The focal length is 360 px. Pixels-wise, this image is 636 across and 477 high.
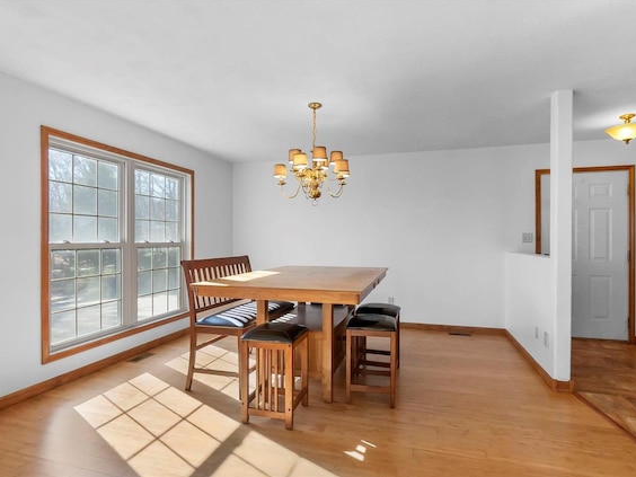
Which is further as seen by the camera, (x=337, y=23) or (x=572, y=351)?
(x=572, y=351)

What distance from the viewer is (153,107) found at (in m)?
3.26

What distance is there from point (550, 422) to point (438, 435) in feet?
2.63

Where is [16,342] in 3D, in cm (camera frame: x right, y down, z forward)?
(-219, 76, 274)

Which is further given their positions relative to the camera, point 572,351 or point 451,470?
point 572,351

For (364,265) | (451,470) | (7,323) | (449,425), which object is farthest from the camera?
(364,265)

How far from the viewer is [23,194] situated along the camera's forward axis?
2.80 metres

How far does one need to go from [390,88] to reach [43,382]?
3527 mm

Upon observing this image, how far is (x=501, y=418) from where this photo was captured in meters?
2.35

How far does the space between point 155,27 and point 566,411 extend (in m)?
3.56

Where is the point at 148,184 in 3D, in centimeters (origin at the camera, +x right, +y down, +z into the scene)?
(-188, -60, 411)

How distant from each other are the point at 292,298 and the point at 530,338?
8.34ft

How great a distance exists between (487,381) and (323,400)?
141 centimetres

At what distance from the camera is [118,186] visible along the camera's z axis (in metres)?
3.73

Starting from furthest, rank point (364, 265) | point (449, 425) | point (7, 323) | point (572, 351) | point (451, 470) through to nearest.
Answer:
point (364, 265), point (572, 351), point (7, 323), point (449, 425), point (451, 470)

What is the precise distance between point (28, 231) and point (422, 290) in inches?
161

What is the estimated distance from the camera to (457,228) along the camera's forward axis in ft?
15.1

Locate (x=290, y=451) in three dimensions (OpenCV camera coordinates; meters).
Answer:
(-0.15, 1.20, 2.05)

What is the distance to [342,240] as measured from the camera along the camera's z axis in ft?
16.6

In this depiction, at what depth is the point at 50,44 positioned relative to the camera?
225cm

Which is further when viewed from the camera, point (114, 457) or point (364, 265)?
point (364, 265)

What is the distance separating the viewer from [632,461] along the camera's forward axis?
6.16ft

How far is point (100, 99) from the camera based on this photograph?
10.2 feet
